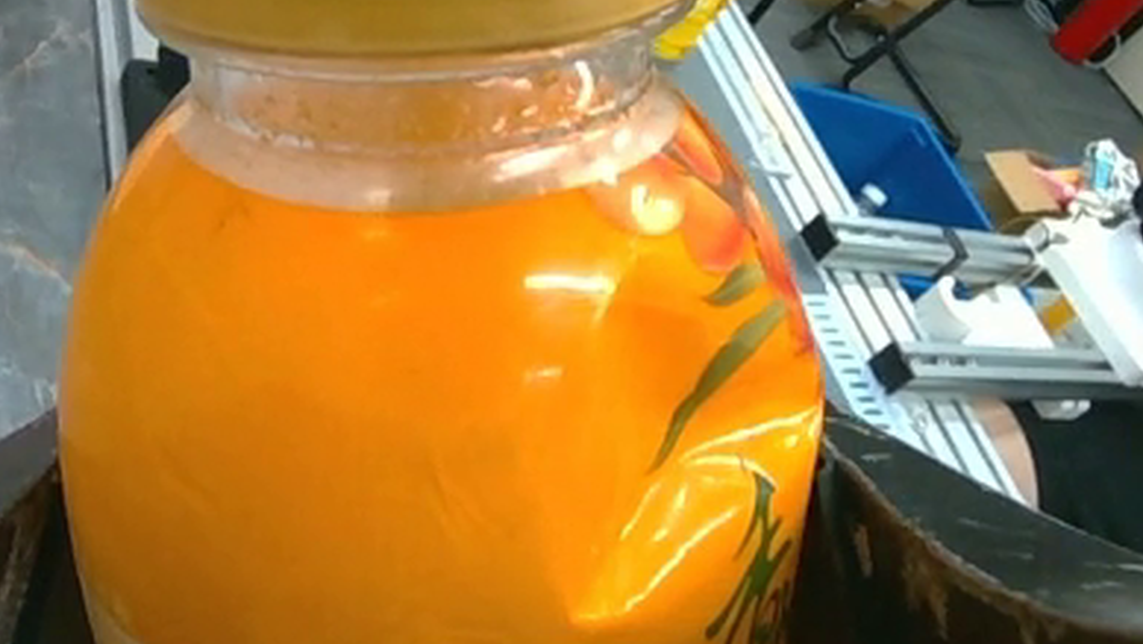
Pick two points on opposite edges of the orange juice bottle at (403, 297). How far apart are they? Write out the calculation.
Actual size ≈ 5.2 cm
Edge pixels: (77, 297), (791, 297)
Size in the image = 791 - 77 = 714 px
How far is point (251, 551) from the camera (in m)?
0.072
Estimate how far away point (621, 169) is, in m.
0.076
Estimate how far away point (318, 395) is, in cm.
7.0
